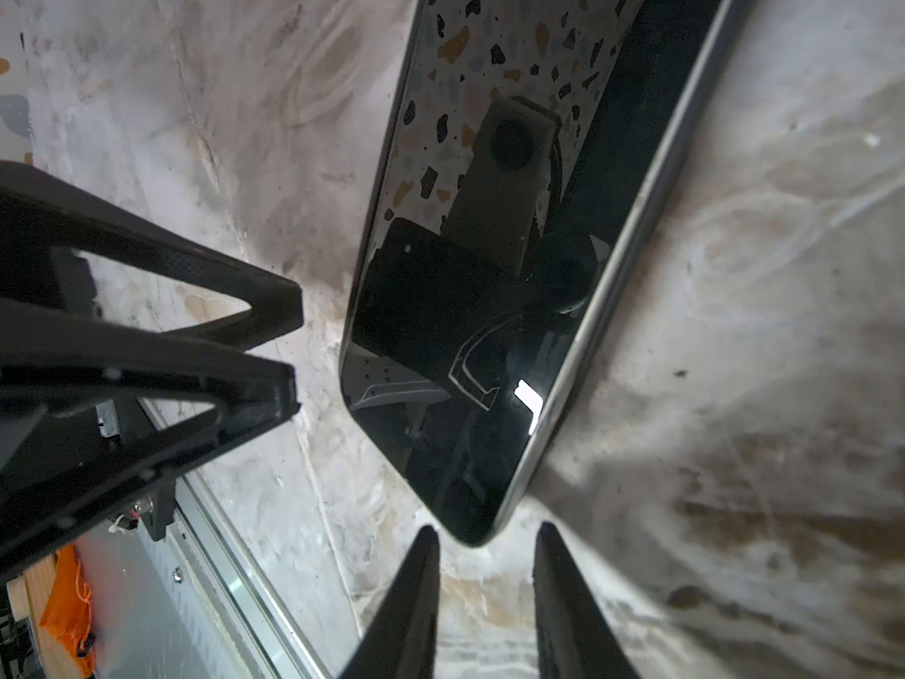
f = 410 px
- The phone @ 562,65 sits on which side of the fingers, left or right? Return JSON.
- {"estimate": "right"}
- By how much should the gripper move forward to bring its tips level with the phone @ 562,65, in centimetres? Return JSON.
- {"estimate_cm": 3.6}
